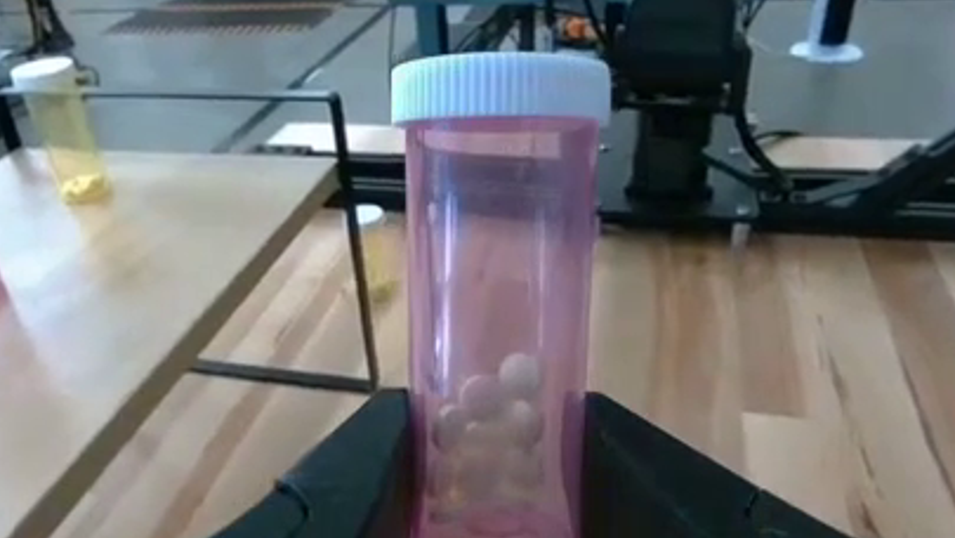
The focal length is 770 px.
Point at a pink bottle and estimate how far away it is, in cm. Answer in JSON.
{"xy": [501, 112], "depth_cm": 8.7}
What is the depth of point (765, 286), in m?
0.510
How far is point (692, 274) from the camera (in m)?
0.529
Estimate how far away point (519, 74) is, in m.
0.086
